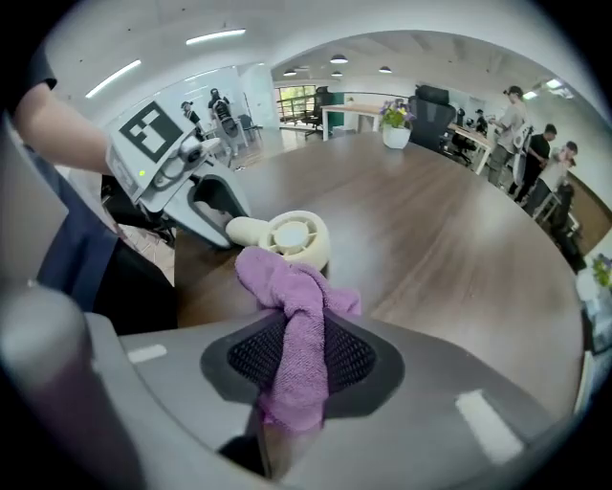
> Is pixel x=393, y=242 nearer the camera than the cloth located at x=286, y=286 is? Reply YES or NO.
NO
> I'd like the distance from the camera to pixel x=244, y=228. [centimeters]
17.3
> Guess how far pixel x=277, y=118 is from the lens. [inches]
152.8
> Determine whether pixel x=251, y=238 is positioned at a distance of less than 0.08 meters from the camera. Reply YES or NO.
NO
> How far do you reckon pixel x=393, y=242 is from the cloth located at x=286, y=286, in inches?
5.9
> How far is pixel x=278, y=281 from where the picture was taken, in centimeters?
10.8
